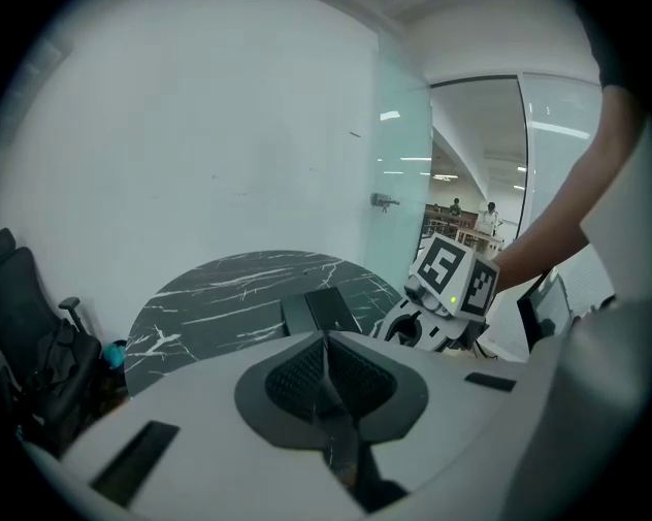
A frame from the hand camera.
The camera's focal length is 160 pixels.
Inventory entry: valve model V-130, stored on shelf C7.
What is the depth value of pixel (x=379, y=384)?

0.062 m

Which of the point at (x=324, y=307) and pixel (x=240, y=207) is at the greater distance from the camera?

Pixel (x=240, y=207)

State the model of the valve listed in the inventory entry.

The valve listed is model V-130.

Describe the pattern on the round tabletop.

The round tabletop is dark with white, marble-like veins running across it.

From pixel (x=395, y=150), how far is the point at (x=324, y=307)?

1.265 m

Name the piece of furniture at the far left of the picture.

A black office chair

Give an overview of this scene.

This is a fisheye view of a room with plain white walls, a round dark table and an office chair. Someone's arm reaches in from the right to a white device with black-and-white square markers. Through a glass doorway, people can be seen in another room in the background.

